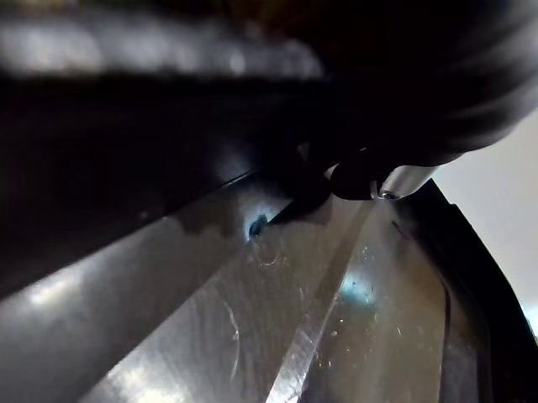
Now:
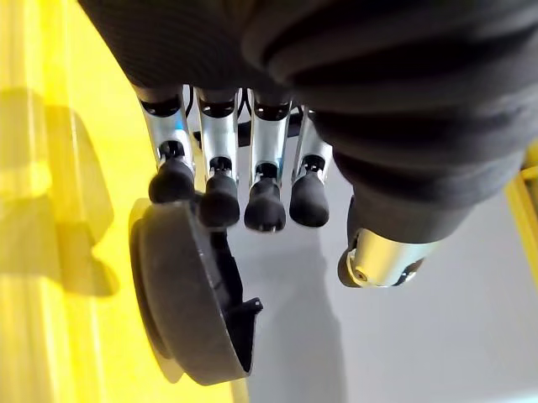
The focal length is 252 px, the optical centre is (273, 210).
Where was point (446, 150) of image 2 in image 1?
on the gripper
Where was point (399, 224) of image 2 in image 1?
on the gripper
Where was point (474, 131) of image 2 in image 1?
moved
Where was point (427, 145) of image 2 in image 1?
on the gripper
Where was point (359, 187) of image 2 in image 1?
on the gripper
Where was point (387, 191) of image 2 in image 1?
on the gripper
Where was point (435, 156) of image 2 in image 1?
on the gripper
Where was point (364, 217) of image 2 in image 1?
on the gripper
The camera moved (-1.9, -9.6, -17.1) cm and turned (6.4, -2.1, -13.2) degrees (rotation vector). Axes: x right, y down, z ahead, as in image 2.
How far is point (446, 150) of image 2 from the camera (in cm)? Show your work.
Same point in image 1: it moves with the camera, so can't triangulate
Depth by eye ~ 5.0 cm
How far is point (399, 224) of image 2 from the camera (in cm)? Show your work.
Same point in image 1: it moves with the camera, so can't triangulate
Depth by eye ~ 7.5 cm
